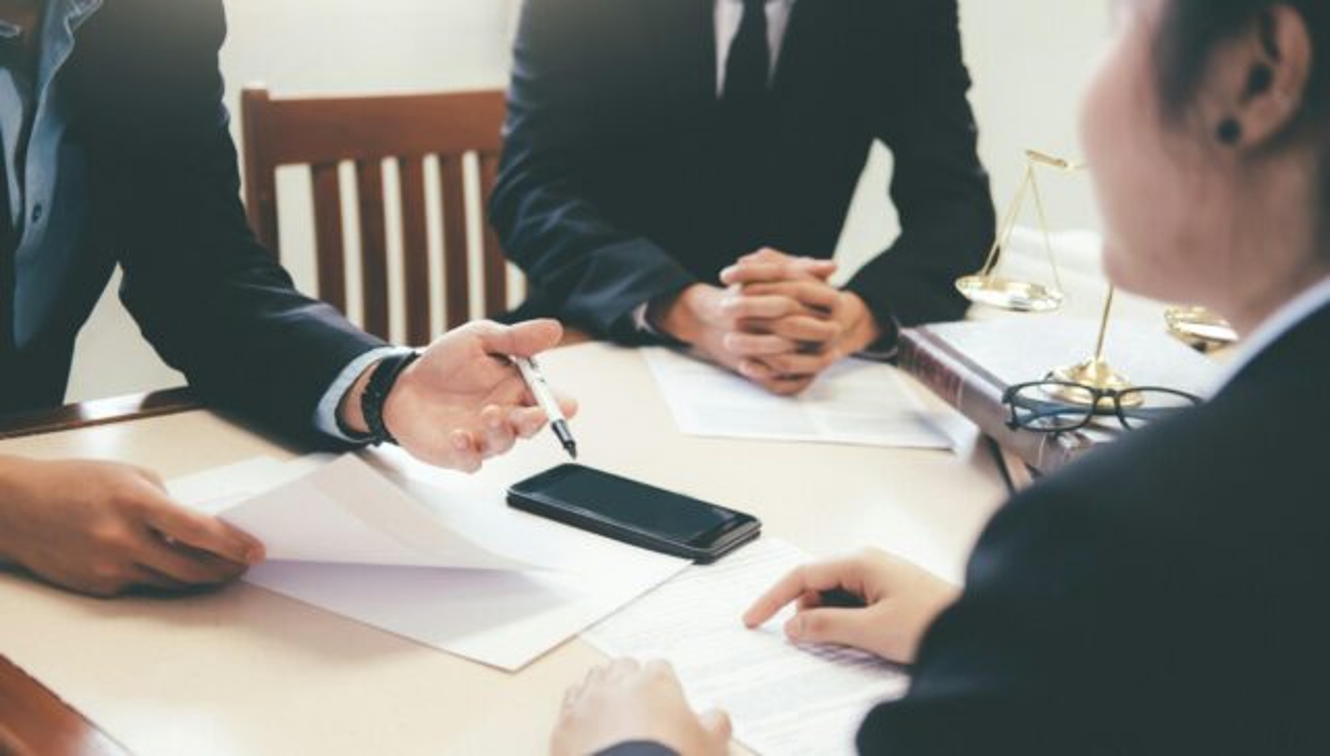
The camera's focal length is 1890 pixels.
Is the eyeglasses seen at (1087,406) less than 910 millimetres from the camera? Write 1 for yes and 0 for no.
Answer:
0
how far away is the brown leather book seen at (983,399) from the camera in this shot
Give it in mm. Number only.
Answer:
1235
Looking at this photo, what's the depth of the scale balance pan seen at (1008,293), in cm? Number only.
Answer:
134.7
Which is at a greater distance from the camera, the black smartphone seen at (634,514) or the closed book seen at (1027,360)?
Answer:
closed book
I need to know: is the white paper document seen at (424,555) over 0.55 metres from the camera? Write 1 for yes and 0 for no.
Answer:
1
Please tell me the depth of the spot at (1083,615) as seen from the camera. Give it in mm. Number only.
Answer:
743
